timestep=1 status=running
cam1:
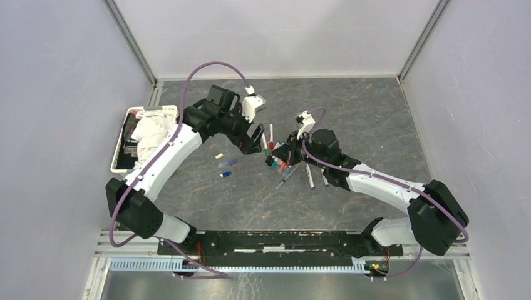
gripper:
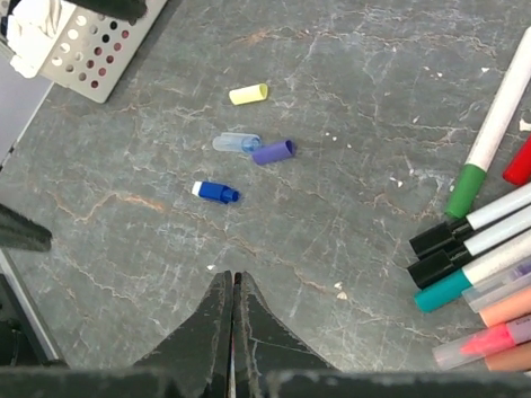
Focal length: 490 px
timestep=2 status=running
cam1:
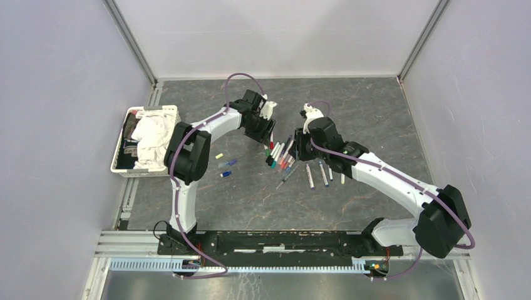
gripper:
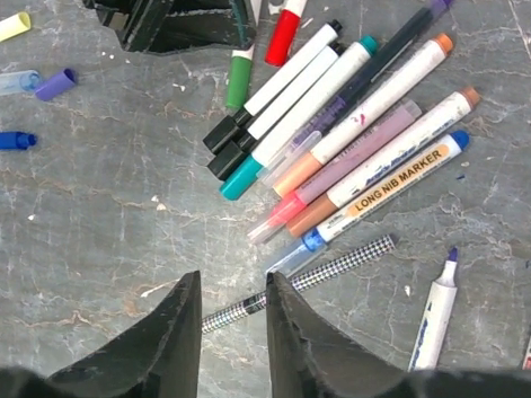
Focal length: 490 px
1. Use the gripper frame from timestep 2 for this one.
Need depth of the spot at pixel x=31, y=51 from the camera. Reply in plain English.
Somewhere near 357 mm.
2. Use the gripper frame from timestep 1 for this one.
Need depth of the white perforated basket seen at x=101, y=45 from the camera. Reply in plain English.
Maybe 482 mm.
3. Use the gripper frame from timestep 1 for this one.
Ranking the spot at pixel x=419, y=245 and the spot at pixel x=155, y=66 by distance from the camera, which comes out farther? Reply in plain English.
The spot at pixel x=155, y=66 is the farther one.
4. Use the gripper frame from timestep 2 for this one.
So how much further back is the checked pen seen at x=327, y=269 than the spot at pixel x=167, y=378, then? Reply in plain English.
Around 210 mm deeper.
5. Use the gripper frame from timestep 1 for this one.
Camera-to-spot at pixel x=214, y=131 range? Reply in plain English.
Estimated at 415 mm.
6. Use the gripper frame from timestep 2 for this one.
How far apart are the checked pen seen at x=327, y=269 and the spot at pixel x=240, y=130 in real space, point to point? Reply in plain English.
Looks like 97 mm.
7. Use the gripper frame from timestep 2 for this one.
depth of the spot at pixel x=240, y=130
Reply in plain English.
297 mm.
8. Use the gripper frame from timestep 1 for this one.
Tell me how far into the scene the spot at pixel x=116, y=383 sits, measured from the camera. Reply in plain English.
Roughly 33 mm.
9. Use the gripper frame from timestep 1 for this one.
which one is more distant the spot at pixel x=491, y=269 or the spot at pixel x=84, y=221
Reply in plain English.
The spot at pixel x=84, y=221 is the more distant one.
